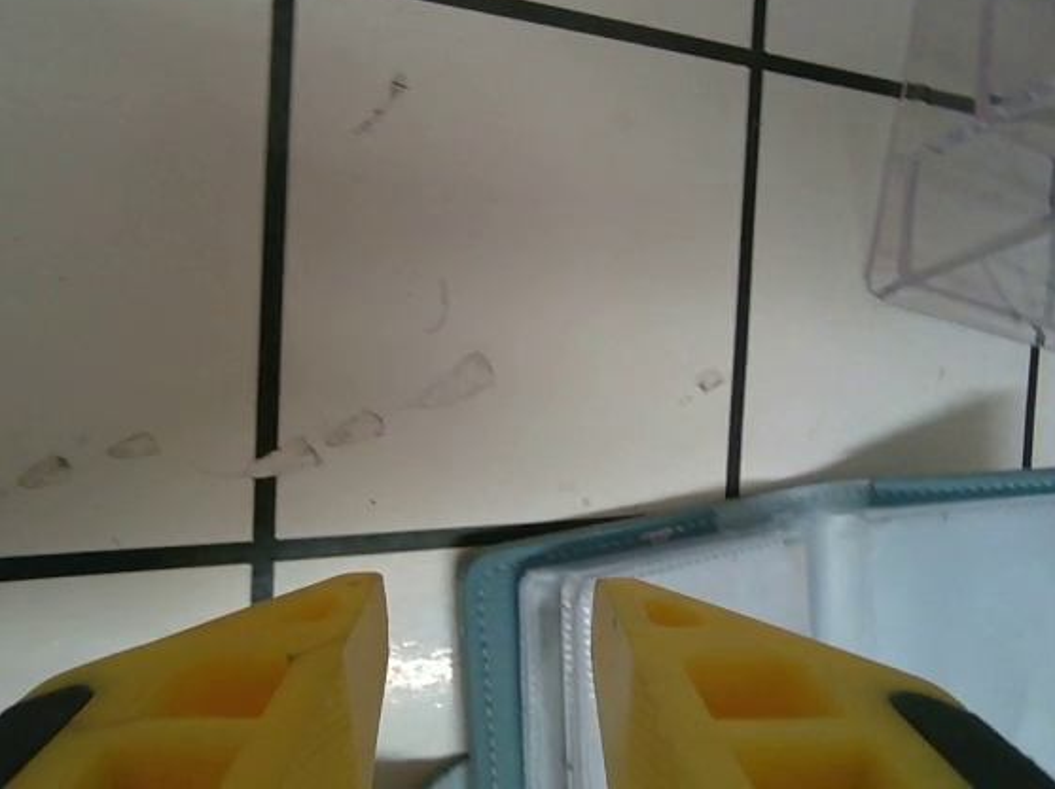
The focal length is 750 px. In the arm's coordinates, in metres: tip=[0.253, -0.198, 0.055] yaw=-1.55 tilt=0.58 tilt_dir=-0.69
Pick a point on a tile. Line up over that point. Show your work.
Tile: at (72, 80)
Where the gripper would land: (387, 519)
Error right in the picture ≈ -0.050 m
Error up in the picture ≈ 0.073 m
Picture right, in the arm's axes = (cos(yaw), sin(yaw)) = (cos(-1.55), sin(-1.55)) = (0.021, -1.000)
Picture up, in the arm's axes = (-sin(yaw), cos(yaw)) = (1.000, 0.021)
Move = error right · picture right + error up · picture up = -0.050 · (0.021, -1.000) + 0.073 · (1.000, 0.021) = (0.072, 0.052) m
New position = tip + move = (0.253, -0.198) + (0.072, 0.052) = (0.325, -0.146) m
Length of the move = √(0.072² + 0.052²) = 0.089 m
Lined up already (within 0.02 m)? 0.089 ≥ 0.02, so no
